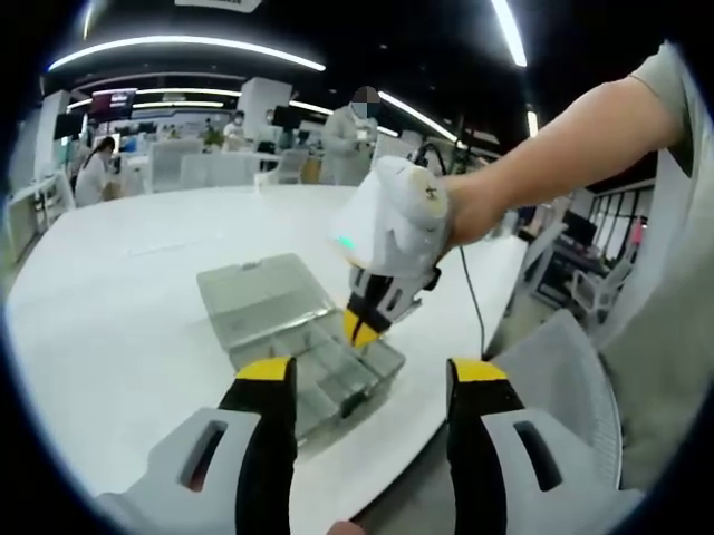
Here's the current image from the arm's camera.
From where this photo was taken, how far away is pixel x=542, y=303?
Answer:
~2.38 m
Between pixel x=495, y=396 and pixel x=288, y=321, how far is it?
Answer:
~0.26 m
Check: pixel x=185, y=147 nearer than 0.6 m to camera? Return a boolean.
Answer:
false
